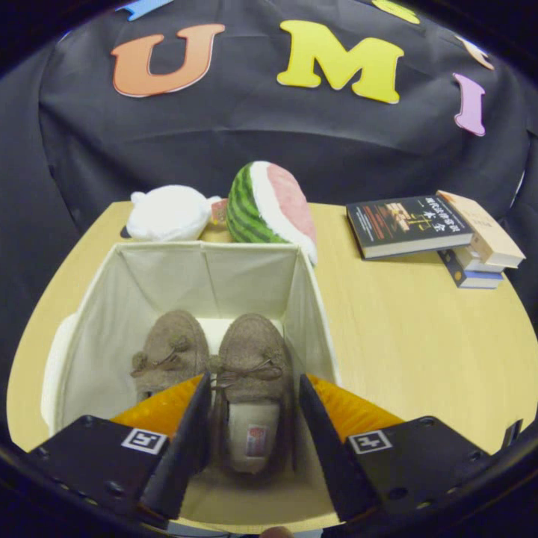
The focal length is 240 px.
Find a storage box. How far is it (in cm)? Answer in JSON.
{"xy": [220, 281], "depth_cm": 25.9}
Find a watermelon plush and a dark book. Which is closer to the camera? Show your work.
Watermelon plush: pixel (267, 211), depth ≈ 34.3 cm
Dark book: pixel (399, 225), depth ≈ 44.3 cm
Compare the depths: 34.3 < 44.3
Answer: watermelon plush
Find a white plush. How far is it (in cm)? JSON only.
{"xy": [170, 214], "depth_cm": 38.3}
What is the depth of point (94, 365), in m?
0.15
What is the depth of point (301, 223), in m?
0.37
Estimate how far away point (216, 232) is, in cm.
49.7
